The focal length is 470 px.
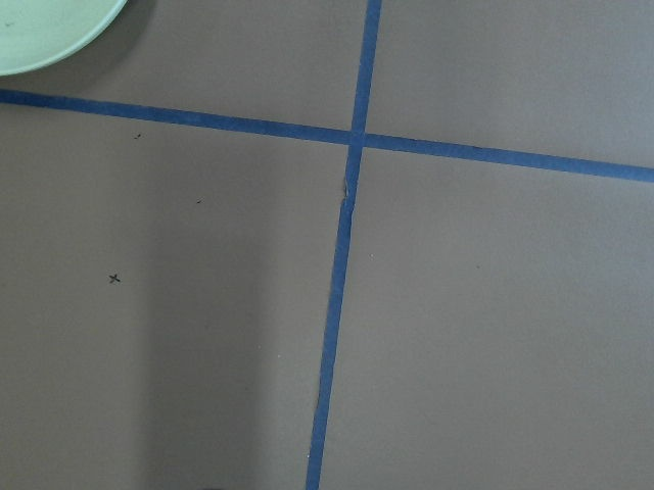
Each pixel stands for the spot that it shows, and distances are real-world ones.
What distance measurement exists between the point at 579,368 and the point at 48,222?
41.4 cm

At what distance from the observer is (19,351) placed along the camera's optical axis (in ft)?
1.174

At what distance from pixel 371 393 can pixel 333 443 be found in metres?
0.048

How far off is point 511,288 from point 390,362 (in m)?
0.106

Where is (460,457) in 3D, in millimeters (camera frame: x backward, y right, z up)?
(-361, 101, -164)

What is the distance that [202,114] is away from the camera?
1.137 feet

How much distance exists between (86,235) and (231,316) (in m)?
0.124

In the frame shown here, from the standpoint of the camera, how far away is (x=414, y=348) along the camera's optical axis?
1.168ft

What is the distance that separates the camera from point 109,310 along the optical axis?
0.356 metres

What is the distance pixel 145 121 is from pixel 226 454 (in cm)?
25.8

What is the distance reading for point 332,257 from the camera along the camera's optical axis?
352mm

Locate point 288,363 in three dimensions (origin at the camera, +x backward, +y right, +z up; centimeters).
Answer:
(-35.7, -3.0, -9.1)

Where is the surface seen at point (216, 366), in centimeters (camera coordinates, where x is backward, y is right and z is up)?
(-35.8, -8.5, -9.4)

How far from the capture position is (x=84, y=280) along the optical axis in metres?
0.355

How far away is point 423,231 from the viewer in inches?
13.81

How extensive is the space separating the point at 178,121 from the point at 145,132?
0.083 ft

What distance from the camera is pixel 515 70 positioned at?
0.343 metres

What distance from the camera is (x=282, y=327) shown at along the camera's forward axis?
35.6 cm
